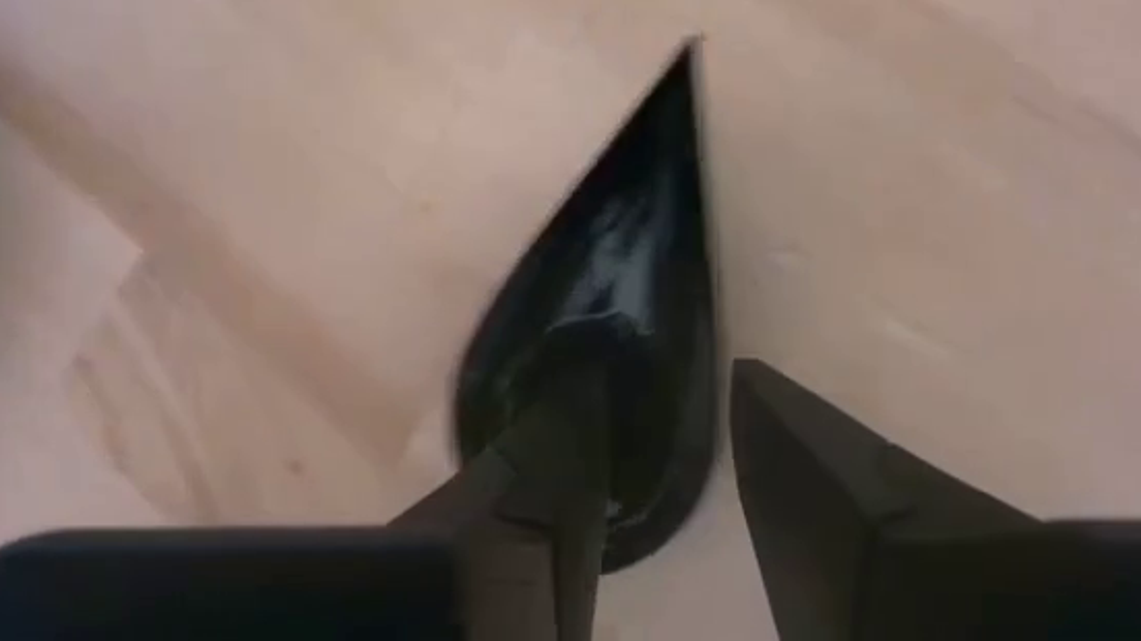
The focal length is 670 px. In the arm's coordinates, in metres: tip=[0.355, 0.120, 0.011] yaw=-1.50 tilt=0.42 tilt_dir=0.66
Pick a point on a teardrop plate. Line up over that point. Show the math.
Teardrop plate: pixel (600, 290)
Where the gripper would land: (686, 376)
Offset right in the picture: about -0.015 m
Offset up in the picture: about 0.015 m
Picture right, in the arm's axes = (cos(yaw), sin(yaw)) = (cos(-1.50), sin(-1.50)) = (0.071, -0.997)
Picture up, in the arm's axes = (-sin(yaw), cos(yaw)) = (0.997, 0.071)
Move = offset right * picture right + offset up * picture up = -0.015 * (0.071, -0.997) + 0.015 * (0.997, 0.071) = (0.014, 0.016) m
Goal = tip + move = (0.355, 0.120) + (0.014, 0.016) = (0.369, 0.136) m
Distance to move = sqrt(0.014^2 + 0.016^2) = 0.021 m
Lined up already (within 0.02 m)? 0.021 >= 0.02, so no
